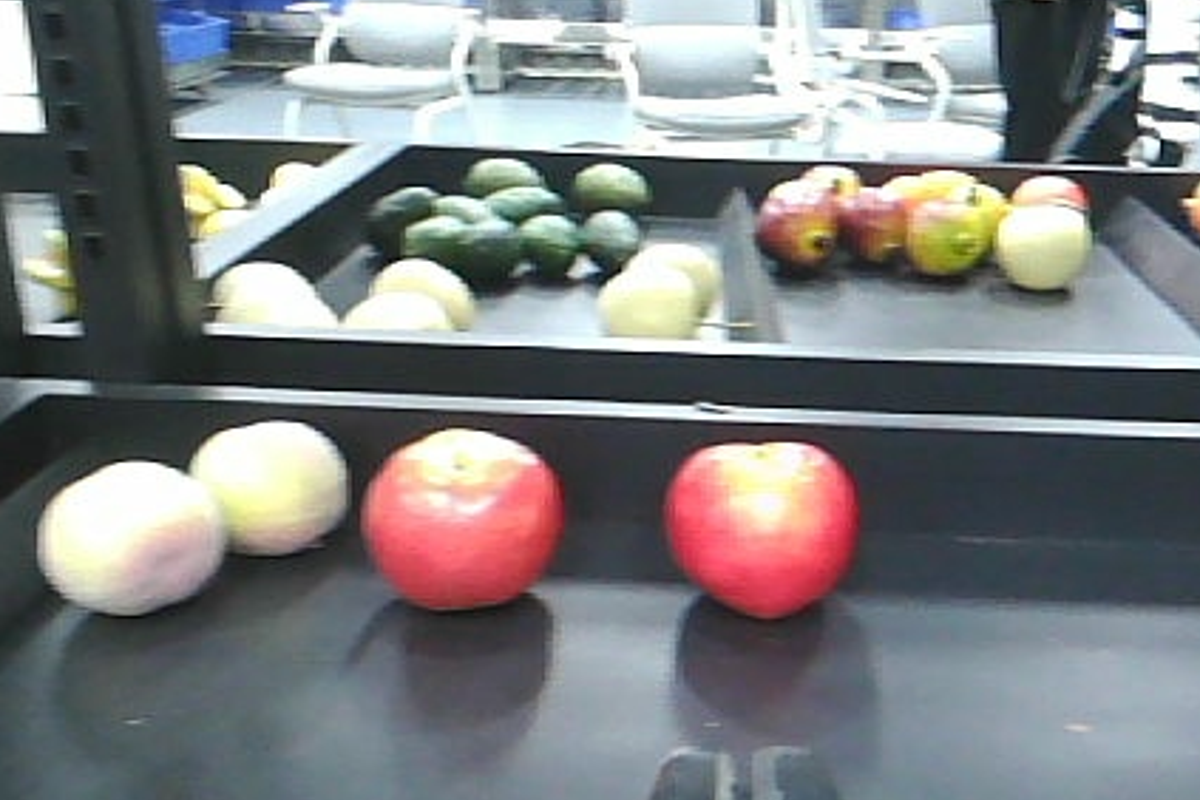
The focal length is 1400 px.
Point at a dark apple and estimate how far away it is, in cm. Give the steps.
Position in the image: (761, 514)
Opposite edges: (665, 529), (855, 529)
Size in pixels = 855 − 665 = 190 px
True size ≈ 9.9 cm
Distance = focal length × true size ÷ size in pixels = 1400 × 9.9 ÷ 190 = 72.9 cm
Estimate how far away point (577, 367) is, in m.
0.924
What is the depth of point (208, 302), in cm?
104.0
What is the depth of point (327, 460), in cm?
79.6
